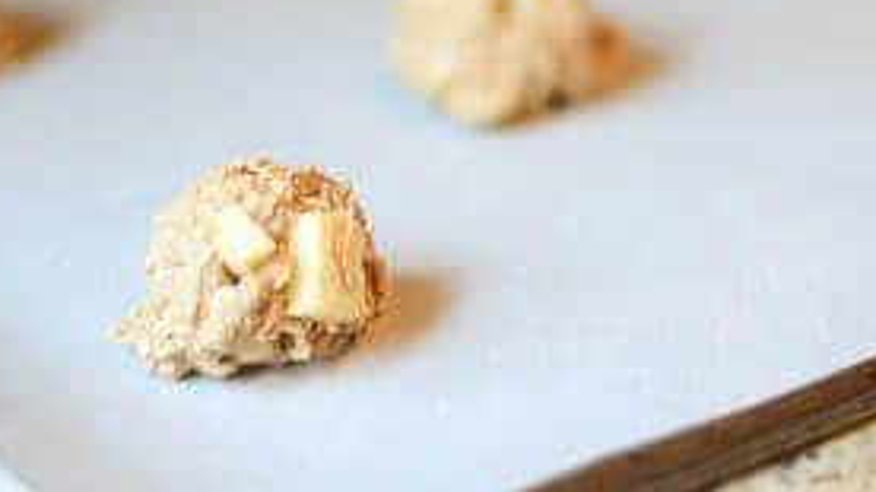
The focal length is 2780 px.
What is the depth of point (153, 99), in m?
0.62
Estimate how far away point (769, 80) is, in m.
0.63
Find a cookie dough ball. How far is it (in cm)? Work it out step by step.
Position in the image: (255, 274)
Edges: (115, 331), (366, 226)
Size in pixels = sqrt((366 - 115)^2 + (331 - 226)^2) = 272 px
Actual size: about 5.0 cm
Depth = focal length * actual size / size in pixels = 2780 * 5.0 / 272 = 51.1 cm
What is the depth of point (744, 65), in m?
0.64
